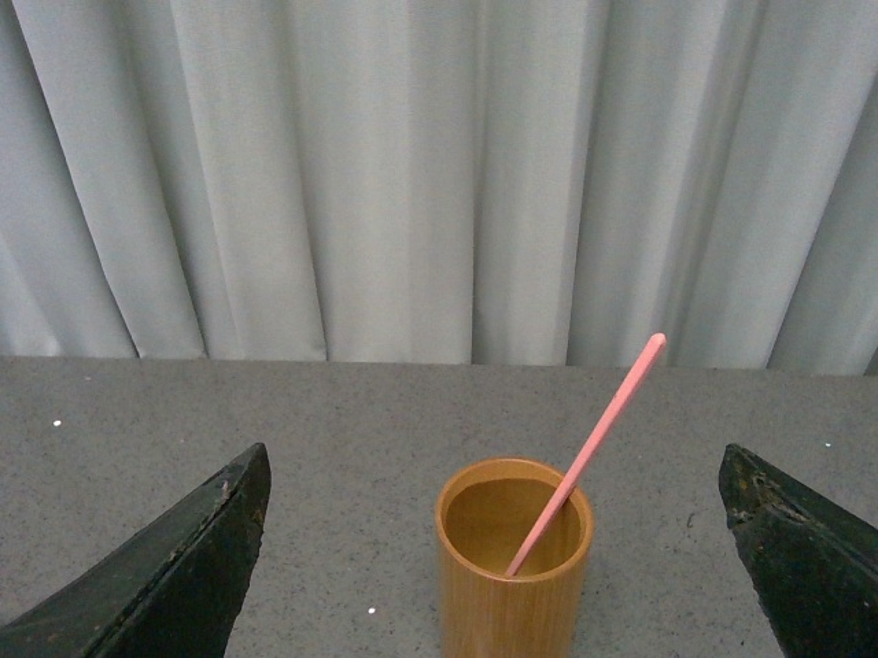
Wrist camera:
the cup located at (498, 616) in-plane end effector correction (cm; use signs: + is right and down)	(2.1, 18.7)
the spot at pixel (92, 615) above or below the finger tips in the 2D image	below
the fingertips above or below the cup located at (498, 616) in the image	above
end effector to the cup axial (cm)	8.9
